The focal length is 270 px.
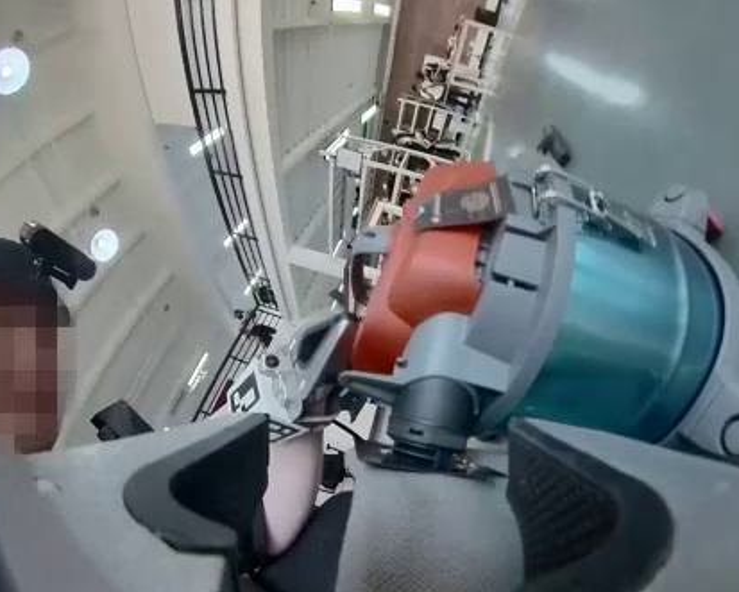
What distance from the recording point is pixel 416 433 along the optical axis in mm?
196

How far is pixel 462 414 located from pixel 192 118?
4.864 metres

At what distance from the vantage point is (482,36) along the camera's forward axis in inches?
185.64

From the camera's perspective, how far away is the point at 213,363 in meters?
8.454

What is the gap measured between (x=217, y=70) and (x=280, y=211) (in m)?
2.106

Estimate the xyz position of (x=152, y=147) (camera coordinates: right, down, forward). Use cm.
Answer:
(-364.0, -241.5, 353.9)

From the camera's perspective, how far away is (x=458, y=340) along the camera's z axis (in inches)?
8.44

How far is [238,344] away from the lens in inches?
257.66

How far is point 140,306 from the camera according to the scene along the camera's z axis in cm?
547.3

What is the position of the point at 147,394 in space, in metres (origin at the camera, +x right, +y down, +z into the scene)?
(-5.909, 2.649, 6.008)

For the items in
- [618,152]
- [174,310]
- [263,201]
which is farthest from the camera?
[174,310]

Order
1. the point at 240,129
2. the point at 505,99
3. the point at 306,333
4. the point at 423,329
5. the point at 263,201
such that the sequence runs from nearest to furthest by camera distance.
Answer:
the point at 423,329 → the point at 306,333 → the point at 505,99 → the point at 240,129 → the point at 263,201

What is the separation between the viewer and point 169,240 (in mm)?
5285

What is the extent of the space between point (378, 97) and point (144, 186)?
598.7 cm

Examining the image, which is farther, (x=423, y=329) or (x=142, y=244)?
(x=142, y=244)

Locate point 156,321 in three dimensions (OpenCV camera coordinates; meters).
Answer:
(-5.404, 0.674, 6.007)

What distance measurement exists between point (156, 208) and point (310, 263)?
3401mm

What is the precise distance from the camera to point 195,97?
282.5 centimetres

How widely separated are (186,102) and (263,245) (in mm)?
2547

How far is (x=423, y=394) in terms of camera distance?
0.207 meters

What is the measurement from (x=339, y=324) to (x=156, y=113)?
5.286 m

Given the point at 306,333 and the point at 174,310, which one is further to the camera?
the point at 174,310

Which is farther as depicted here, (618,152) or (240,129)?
(240,129)
